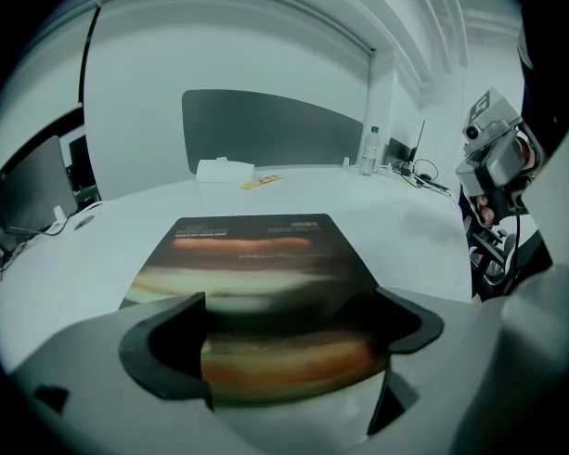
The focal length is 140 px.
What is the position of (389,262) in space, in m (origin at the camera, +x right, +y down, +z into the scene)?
(0.125, 0.042, 0.141)

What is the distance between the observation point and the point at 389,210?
0.267 m

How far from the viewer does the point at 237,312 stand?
94mm

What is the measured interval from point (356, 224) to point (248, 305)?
0.192 meters

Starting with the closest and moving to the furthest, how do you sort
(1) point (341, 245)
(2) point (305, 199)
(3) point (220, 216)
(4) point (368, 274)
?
(4) point (368, 274) → (1) point (341, 245) → (3) point (220, 216) → (2) point (305, 199)

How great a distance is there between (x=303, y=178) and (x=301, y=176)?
0.025 meters

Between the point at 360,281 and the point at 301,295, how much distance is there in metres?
0.060

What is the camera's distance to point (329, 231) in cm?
18.6

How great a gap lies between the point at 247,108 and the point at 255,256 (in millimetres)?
436

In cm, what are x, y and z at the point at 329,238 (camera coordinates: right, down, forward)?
(5.9, 1.4, 17.5)

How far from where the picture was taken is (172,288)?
10.2 centimetres

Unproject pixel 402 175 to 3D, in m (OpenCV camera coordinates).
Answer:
(0.666, -0.298, 0.620)

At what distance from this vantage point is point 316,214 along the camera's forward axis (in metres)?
0.223

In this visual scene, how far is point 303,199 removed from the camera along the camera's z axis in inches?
10.88

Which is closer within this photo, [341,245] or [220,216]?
[341,245]

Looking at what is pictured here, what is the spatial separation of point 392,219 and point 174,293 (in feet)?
1.114

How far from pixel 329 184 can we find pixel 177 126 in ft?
1.868

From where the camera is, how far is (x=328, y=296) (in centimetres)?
10.8

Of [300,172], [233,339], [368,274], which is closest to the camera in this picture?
[233,339]

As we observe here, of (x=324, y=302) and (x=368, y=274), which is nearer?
(x=324, y=302)

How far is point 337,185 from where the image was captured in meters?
0.380

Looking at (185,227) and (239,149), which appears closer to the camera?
(185,227)

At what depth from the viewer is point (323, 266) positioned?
13.7 cm
